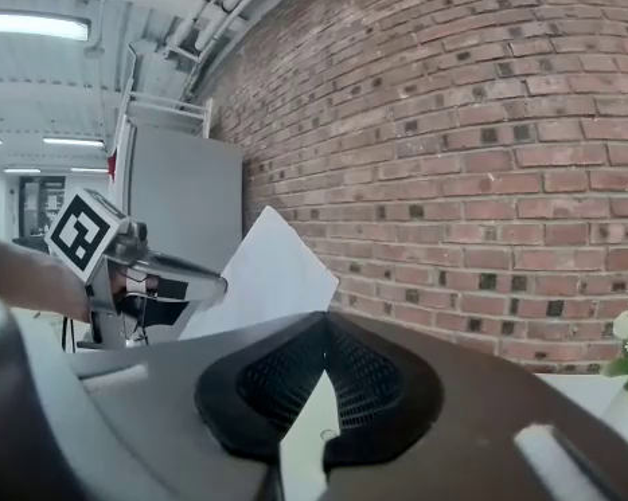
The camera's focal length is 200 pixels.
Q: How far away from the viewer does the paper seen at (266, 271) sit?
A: The depth is 0.262 meters.
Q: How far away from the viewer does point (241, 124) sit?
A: The depth is 1.038 meters.
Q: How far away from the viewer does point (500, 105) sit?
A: The depth is 0.289 meters.
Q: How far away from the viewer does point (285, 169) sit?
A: The depth is 0.815 meters.
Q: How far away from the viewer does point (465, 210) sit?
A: The depth is 0.407 meters.
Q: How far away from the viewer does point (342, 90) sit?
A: The depth is 0.570 meters.
